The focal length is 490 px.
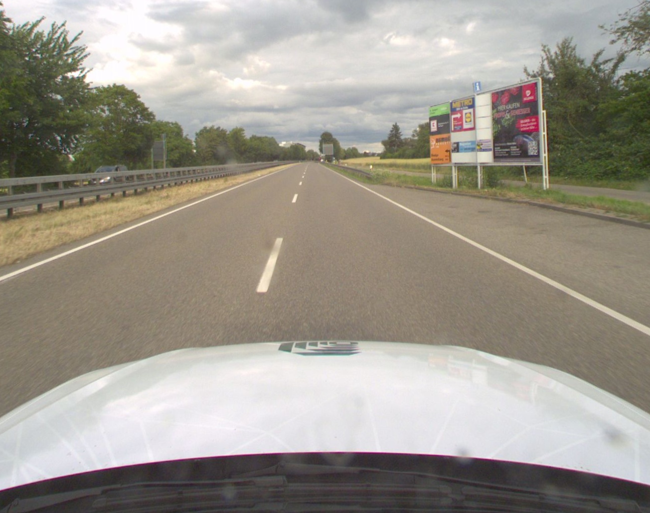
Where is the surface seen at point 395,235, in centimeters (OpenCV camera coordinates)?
(141, -44, 988)

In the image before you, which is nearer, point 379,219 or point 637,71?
point 379,219

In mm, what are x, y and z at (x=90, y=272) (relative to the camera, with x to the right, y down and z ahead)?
(-3293, 205, 6914)

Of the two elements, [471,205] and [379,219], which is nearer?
[379,219]

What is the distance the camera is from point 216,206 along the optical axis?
53.6 feet

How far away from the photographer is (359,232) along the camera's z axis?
1046cm

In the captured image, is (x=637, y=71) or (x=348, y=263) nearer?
(x=348, y=263)

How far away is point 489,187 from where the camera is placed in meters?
19.7

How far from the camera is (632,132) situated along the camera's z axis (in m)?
22.2

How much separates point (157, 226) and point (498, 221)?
26.5ft

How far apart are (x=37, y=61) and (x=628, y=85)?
34466mm

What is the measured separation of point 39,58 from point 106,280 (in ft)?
112

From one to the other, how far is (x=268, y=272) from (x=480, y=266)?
299 cm

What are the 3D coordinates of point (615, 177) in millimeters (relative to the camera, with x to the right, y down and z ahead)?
(12133, -3315, 20418)

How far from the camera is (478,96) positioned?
19.0 meters

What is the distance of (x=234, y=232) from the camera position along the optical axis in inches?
414

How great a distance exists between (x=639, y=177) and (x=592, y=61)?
10.4m

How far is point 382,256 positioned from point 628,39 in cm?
2763

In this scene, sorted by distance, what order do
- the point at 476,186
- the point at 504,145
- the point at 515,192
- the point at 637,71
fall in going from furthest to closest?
the point at 637,71
the point at 476,186
the point at 504,145
the point at 515,192

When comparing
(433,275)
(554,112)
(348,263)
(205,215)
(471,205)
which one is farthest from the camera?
(554,112)

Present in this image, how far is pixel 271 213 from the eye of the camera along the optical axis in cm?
1402

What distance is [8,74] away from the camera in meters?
25.0

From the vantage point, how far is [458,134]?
20815mm
